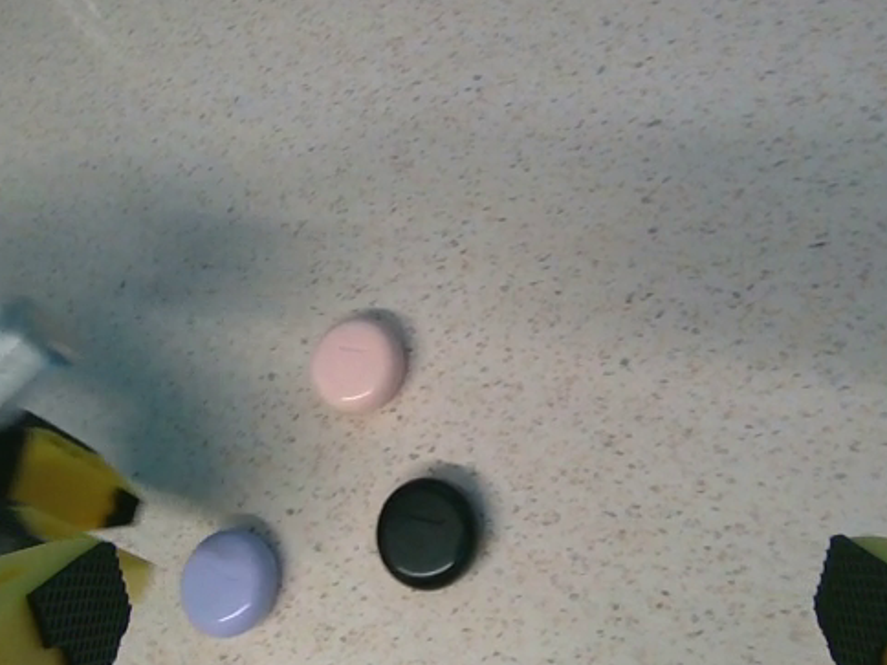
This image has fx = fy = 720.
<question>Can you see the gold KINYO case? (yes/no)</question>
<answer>No.</answer>
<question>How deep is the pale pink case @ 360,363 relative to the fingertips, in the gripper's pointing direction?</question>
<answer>About 238 millimetres.</answer>
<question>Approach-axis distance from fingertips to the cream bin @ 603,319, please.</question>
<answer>Not in the image.</answer>
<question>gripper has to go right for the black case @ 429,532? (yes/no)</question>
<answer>No.</answer>
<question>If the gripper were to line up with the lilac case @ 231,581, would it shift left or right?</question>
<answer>Left.</answer>
